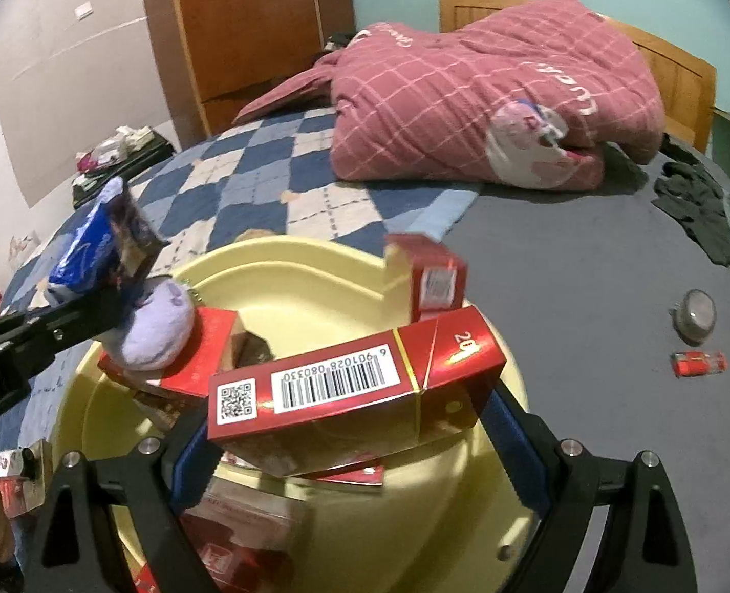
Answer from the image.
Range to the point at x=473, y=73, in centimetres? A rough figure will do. Approximately 27 cm.
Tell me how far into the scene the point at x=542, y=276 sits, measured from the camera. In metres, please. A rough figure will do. Approximately 0.25 m.
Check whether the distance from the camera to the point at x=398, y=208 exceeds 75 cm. Nope.
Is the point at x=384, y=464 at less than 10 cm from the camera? Nope.
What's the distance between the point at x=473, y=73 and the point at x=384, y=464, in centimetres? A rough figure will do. Approximately 37 cm.
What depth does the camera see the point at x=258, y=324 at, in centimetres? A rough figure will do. Approximately 22 cm.
